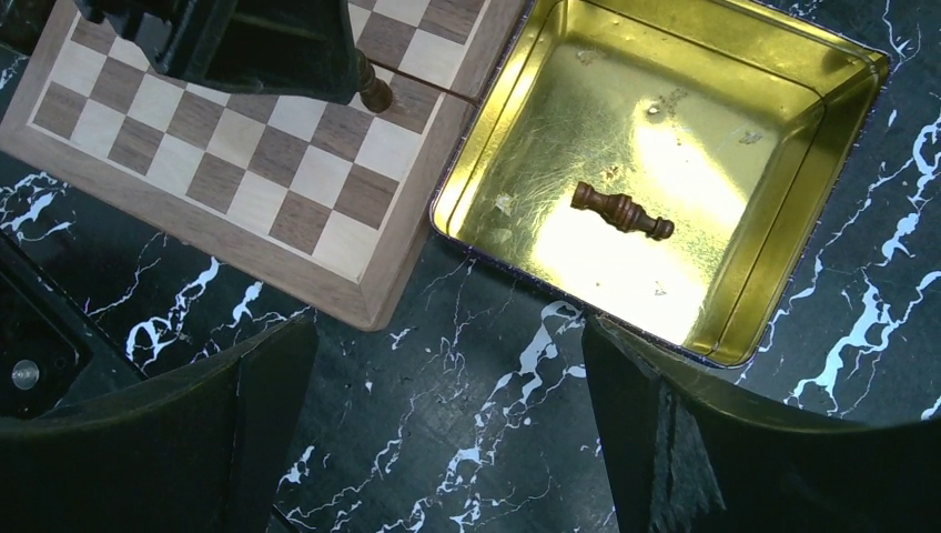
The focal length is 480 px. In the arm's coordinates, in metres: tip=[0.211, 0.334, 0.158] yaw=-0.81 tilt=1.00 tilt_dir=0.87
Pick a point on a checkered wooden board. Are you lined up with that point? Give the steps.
Checkered wooden board: at (302, 171)
Spot straight below the gripper: (492, 328)
Offset right in the image ≈ -0.108 m
Offset up in the image ≈ 0.092 m
Image right, in the arm's axes = (cos(yaw), sin(yaw)) = (cos(-0.81), sin(-0.81)) = (0.689, -0.724)
Image up, in the arm's axes = (-sin(yaw), cos(yaw)) = (0.724, 0.689)
Move = offset right · image right + offset up · image up = -0.108 · (0.689, -0.724) + 0.092 · (0.724, 0.689) = (-0.008, 0.142) m
Goal = tip + move = (0.211, 0.334) + (-0.008, 0.142) = (0.203, 0.476) m
Length of the move = √((-0.008)² + 0.142²) = 0.142 m
Lined up (within 0.02 m)? 0.142 ≥ 0.02, so no
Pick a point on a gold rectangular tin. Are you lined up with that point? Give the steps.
Gold rectangular tin: at (684, 102)
Spot straight below the gripper: (492, 328)
Offset right in the image ≈ 0.114 m
Offset up in the image ≈ 0.129 m
Image right, in the arm's axes = (cos(yaw), sin(yaw)) = (cos(-0.81), sin(-0.81)) = (0.689, -0.724)
Image up, in the arm's axes = (-sin(yaw), cos(yaw)) = (0.724, 0.689)
Move = offset right · image right + offset up · image up = 0.114 · (0.689, -0.724) + 0.129 · (0.724, 0.689) = (0.172, 0.006) m
Goal = tip + move = (0.211, 0.334) + (0.172, 0.006) = (0.383, 0.340) m
Length of the move = √(0.172² + 0.006²) = 0.172 m
Lined up (within 0.02 m)? 0.172 ≥ 0.02, so no
